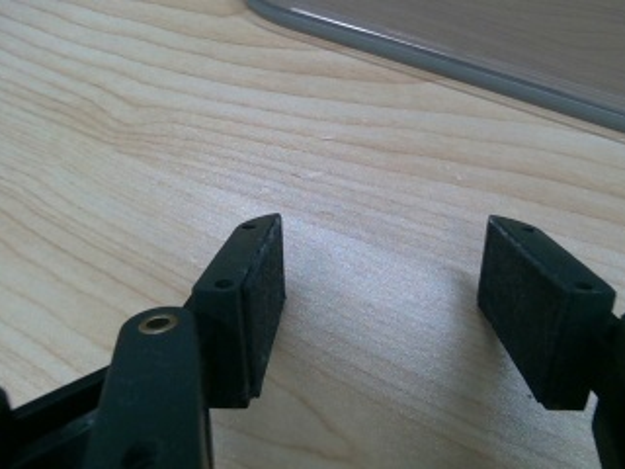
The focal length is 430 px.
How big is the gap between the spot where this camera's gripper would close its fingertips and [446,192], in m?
0.029

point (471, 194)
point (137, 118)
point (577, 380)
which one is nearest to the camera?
point (577, 380)

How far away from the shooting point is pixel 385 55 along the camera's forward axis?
0.151 meters

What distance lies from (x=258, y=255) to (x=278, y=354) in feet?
0.108

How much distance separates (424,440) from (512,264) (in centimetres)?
4.3

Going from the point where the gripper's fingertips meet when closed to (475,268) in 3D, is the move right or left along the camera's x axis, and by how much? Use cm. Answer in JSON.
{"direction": "right", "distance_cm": 2.4}

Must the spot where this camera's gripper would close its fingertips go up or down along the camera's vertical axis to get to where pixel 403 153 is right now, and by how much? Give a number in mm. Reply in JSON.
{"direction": "up", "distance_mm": 31}

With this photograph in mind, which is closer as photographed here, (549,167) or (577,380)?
(577,380)

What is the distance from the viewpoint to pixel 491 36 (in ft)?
0.497

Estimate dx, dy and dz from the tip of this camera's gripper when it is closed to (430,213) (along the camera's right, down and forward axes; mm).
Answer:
(15, -12, 6)

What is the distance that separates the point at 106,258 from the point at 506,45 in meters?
0.149

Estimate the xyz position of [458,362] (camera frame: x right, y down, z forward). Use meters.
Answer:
(0.034, 0.030, 0.097)

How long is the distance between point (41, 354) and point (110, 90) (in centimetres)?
9.0

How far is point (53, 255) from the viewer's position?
0.119 meters

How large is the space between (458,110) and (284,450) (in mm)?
112

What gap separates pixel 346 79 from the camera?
0.481 ft

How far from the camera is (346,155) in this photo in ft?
0.425

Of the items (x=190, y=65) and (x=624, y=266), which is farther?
(x=190, y=65)

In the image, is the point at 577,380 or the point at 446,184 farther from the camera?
the point at 446,184

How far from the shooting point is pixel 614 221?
0.112 metres

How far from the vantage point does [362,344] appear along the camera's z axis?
0.330 ft

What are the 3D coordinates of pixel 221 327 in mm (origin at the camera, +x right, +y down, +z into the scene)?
(-14, 15, 69)

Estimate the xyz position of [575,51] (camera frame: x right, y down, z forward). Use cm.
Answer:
(9.5, -6.6, 14.5)

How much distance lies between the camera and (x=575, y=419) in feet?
0.289

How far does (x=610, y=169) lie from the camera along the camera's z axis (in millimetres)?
121

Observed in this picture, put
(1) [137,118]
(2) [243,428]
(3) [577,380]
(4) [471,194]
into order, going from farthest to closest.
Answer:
(1) [137,118], (4) [471,194], (2) [243,428], (3) [577,380]
